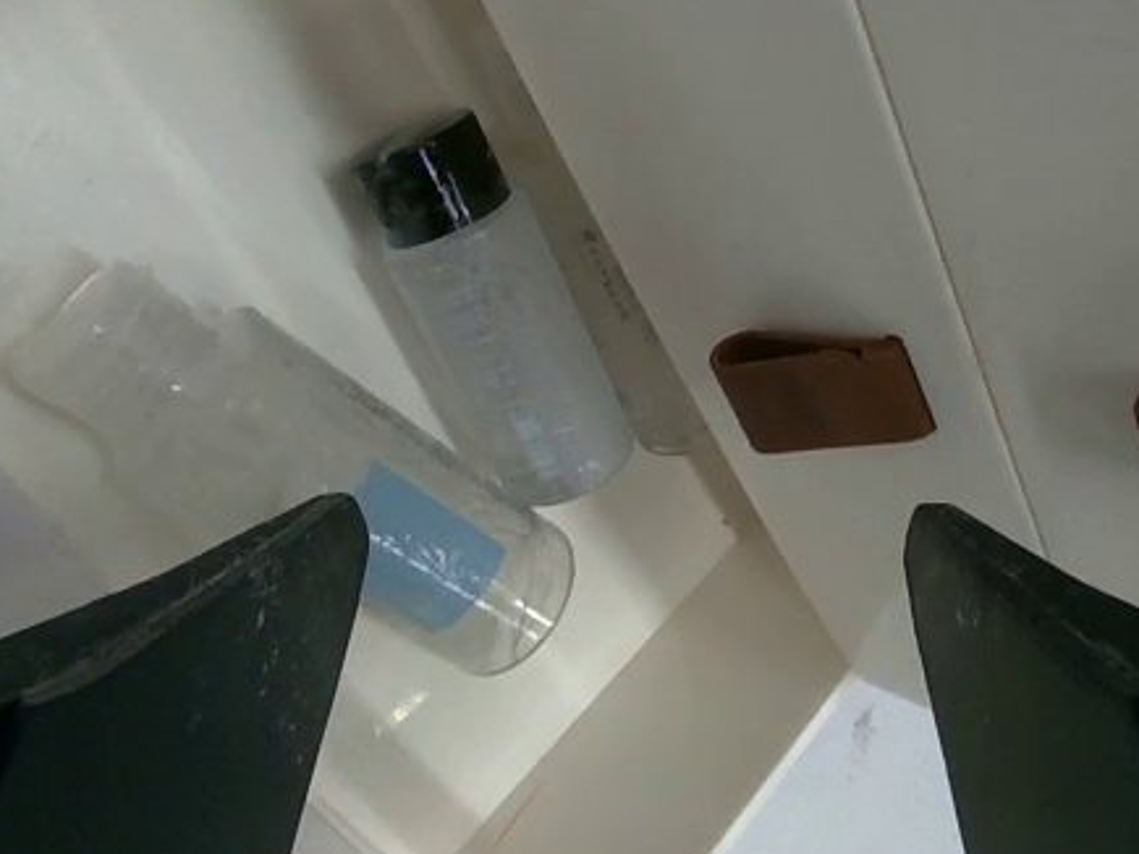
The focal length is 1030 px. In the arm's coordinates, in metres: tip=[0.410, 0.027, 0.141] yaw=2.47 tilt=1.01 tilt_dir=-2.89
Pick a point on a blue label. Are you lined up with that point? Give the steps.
Blue label: pixel (430, 548)
Spot straight below the gripper: (377, 448)
Offset right in the picture ~ 0.010 m
Offset up in the picture ~ -0.023 m
Picture right, in the arm's axes = (cos(yaw), sin(yaw)) = (cos(2.47), sin(2.47)) = (-0.783, 0.622)
Picture up, in the arm's axes = (-sin(yaw), cos(yaw)) = (-0.622, -0.783)
Move = offset right * picture right + offset up * picture up = 0.010 * (-0.783, 0.622) + (-0.023) * (-0.622, -0.783) = (0.006, 0.024) m
Goal = tip + move = (0.410, 0.027) + (0.006, 0.024) = (0.416, 0.051) m
Distance to move = sqrt(0.006**2 + 0.024**2) = 0.025 m
Lined up (within 0.02 m)? 0.025 >= 0.02, so no
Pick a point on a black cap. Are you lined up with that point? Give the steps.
Black cap: pixel (438, 179)
Spot straight below the gripper: (377, 448)
Offset right in the picture ~ 0.020 m
Offset up in the picture ~ 0.054 m
Picture right, in the arm's axes = (cos(yaw), sin(yaw)) = (cos(2.47), sin(2.47)) = (-0.783, 0.622)
Picture up, in the arm's axes = (-sin(yaw), cos(yaw)) = (-0.622, -0.783)
Move = offset right * picture right + offset up * picture up = 0.020 * (-0.783, 0.622) + 0.054 * (-0.622, -0.783) = (-0.049, -0.030) m
Goal = tip + move = (0.410, 0.027) + (-0.049, -0.030) = (0.361, -0.003) m
Distance to move = sqrt((-0.049)**2 + (-0.030)**2) = 0.057 m
Lined up (within 0.02 m)? 0.057 >= 0.02, so no
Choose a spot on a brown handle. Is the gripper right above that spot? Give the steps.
Brown handle: pixel (823, 389)
Spot straight below the gripper: (377, 448)
Offset right in the picture ~ 0.042 m
Offset up in the picture ~ 0.016 m
Picture right, in the arm's axes = (cos(yaw), sin(yaw)) = (cos(2.47), sin(2.47)) = (-0.783, 0.622)
Picture up, in the arm's axes = (-sin(yaw), cos(yaw)) = (-0.622, -0.783)
Move = offset right * picture right + offset up * picture up = 0.042 * (-0.783, 0.622) + 0.016 * (-0.622, -0.783) = (-0.043, 0.014) m
Goal = tip + move = (0.410, 0.027) + (-0.043, 0.014) = (0.367, 0.041) m
Distance to move = sqrt((-0.043)**2 + 0.014**2) = 0.045 m
Lined up (within 0.02 m)? 0.045 >= 0.02, so no
